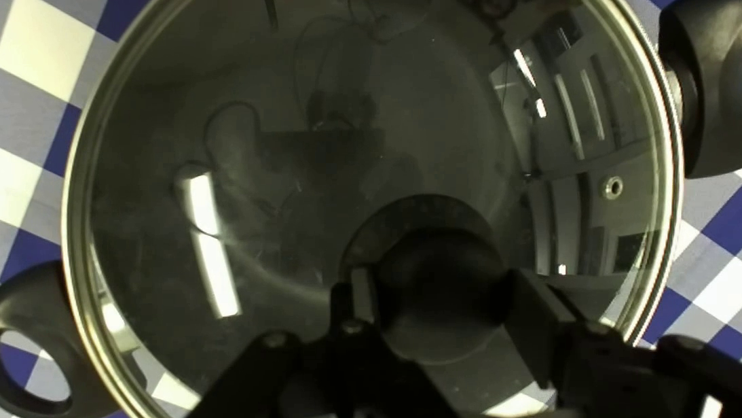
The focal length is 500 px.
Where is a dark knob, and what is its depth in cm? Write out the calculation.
Location: (439, 304)
Edges: (439, 227), (439, 363)
Apparent size = 363 - 227 = 136 px
Physical size: about 4.5 cm
Distance from the camera = focal length * physical size / apparent size = 500 * 4.5 / 136 = 16.5 cm
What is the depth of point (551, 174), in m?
0.207
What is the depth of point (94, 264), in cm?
18.1
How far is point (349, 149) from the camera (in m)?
0.192
